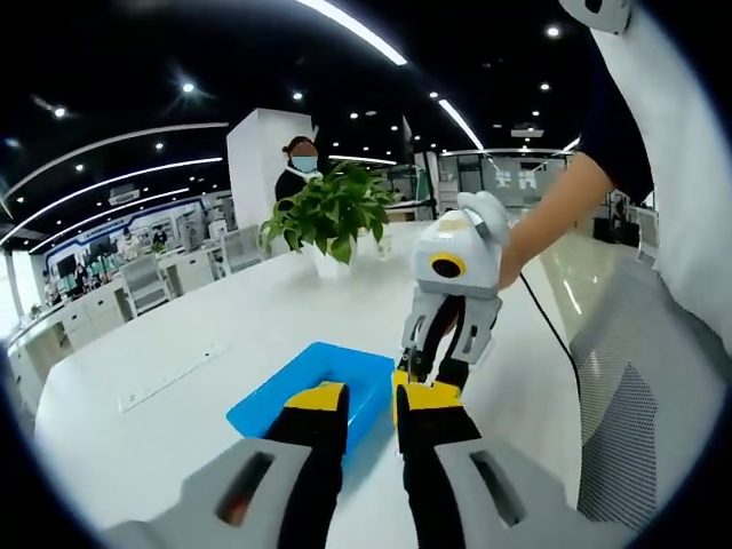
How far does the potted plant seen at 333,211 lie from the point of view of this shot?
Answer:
approx. 57.4 cm
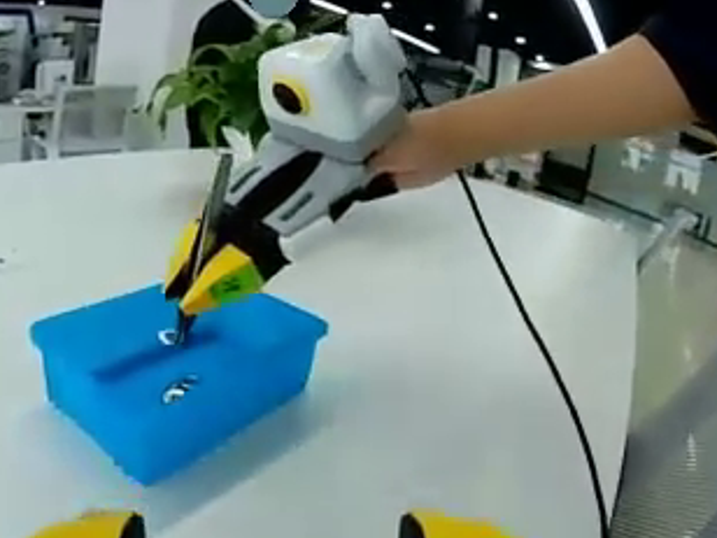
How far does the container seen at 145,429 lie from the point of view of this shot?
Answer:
approx. 20.9 cm
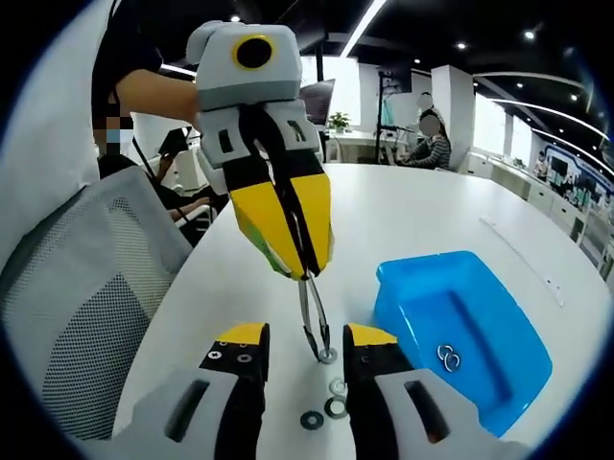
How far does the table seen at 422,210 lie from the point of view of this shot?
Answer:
approx. 37.3 cm
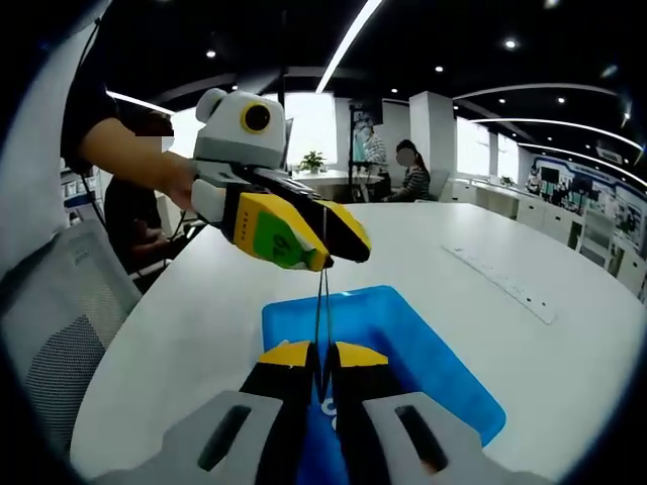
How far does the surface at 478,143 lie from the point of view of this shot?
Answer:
approx. 404.8 cm
